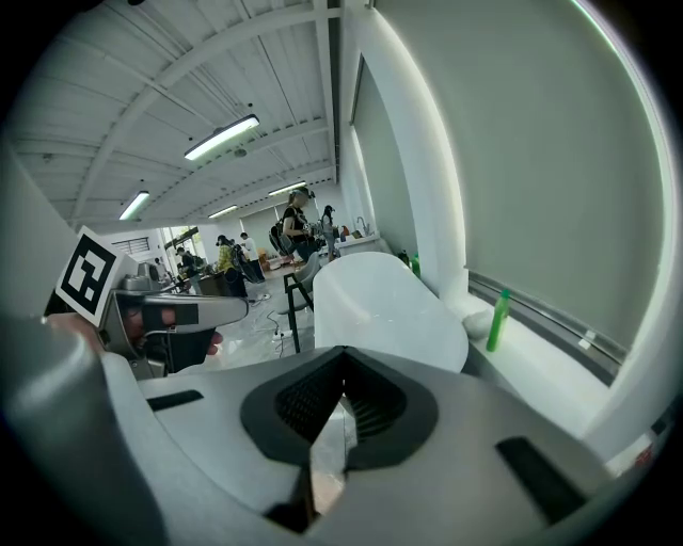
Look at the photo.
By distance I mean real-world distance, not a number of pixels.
### how far is it the spot at pixel <367, 285> to the spot at pixel <385, 175>
Reply in plain English.
The distance separating the spot at pixel <367, 285> and the spot at pixel <385, 175> is roughly 1.12 m.

### Please report the distance between the lens and the tub at <383, 310>. Reply in plain English.
The camera sees the tub at <383, 310> at a depth of 1.27 m.

### What distance separates the spot at pixel <385, 175> from the camera? Reply in plain English.
The spot at pixel <385, 175> appears at a camera distance of 1.47 m.

